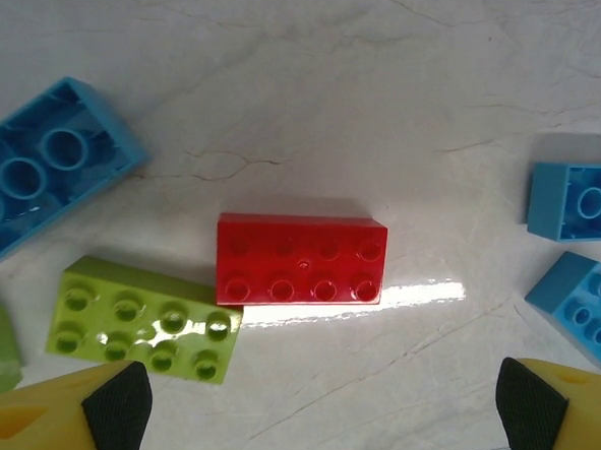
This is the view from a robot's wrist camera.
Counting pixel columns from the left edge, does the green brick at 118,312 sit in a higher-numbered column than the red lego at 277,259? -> no
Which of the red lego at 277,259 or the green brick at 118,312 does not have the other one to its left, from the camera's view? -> the green brick
